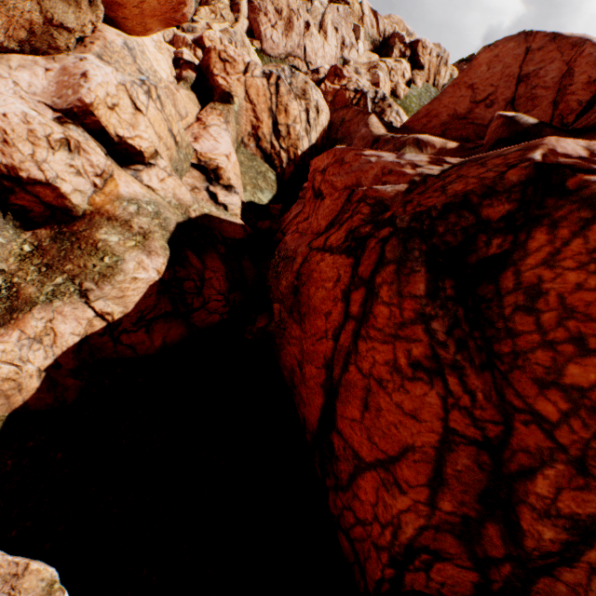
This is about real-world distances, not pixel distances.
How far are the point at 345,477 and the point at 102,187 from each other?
1427cm

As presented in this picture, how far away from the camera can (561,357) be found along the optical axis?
5746 mm

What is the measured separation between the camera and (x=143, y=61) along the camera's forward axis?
48.7 ft

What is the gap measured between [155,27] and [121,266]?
14.8 meters

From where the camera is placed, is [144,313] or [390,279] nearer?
[390,279]

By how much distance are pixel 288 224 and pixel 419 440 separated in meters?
13.8

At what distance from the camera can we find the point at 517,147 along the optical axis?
27.6 feet

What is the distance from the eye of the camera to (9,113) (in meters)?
10.1

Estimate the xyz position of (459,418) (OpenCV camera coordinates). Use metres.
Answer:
(3.60, 2.69, 6.65)

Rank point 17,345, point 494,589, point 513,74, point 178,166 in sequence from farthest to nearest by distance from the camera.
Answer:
point 513,74 → point 178,166 → point 17,345 → point 494,589

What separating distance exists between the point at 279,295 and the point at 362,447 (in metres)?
6.90

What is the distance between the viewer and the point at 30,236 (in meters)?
11.9

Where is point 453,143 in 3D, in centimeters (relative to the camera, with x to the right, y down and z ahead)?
(1063, -1057, 2044)

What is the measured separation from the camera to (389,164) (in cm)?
1097

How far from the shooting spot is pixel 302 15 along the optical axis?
34531mm

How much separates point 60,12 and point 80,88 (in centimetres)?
341

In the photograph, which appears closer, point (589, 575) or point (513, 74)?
point (589, 575)

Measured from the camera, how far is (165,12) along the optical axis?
15.5m

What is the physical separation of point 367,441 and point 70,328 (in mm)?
10624

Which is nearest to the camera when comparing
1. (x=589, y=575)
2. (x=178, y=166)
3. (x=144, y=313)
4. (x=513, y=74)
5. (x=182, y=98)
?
(x=589, y=575)

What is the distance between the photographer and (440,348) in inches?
275

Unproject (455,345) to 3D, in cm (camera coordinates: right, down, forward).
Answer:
(376, 112, 711)

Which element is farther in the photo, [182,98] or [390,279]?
[182,98]
